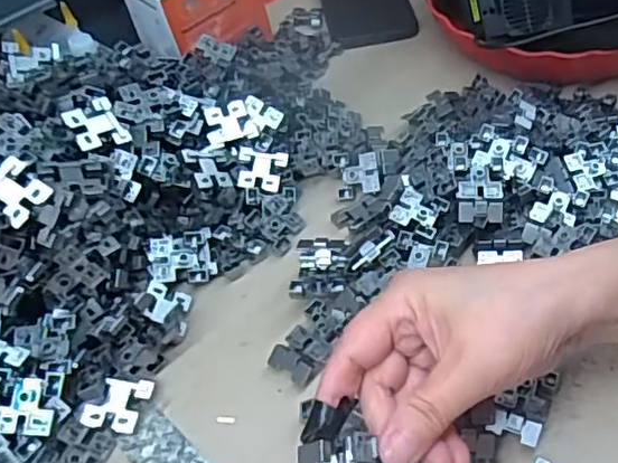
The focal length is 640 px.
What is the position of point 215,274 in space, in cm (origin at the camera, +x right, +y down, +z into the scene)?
(-5.6, 2.7, 43.5)

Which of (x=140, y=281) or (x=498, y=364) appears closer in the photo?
(x=498, y=364)

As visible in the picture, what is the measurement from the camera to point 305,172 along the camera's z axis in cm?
47.3

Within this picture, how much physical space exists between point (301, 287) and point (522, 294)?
0.534 ft

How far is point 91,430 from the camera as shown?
37.9 cm

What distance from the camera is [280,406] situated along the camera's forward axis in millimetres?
373

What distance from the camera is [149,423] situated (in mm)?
384

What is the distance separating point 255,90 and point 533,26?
0.220m

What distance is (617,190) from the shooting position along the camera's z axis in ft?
1.328

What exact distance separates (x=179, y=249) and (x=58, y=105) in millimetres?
117

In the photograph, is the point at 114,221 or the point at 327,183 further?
the point at 327,183

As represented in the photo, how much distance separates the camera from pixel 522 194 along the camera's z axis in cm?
40.5

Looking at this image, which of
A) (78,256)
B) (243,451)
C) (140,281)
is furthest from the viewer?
(140,281)

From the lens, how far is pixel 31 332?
385 millimetres

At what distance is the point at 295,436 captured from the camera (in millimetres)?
364

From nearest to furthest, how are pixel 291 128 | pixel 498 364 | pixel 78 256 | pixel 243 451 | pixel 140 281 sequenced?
pixel 498 364, pixel 243 451, pixel 78 256, pixel 140 281, pixel 291 128

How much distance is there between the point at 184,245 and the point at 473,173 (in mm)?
190

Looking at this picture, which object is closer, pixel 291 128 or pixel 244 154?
pixel 244 154

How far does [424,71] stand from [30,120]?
30.1 cm

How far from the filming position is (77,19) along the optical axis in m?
0.524

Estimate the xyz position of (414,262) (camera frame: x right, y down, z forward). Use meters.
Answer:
(0.066, 0.019, 0.396)

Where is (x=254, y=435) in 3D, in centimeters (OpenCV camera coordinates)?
(-2.6, 11.0, 36.7)

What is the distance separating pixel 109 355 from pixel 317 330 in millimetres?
112
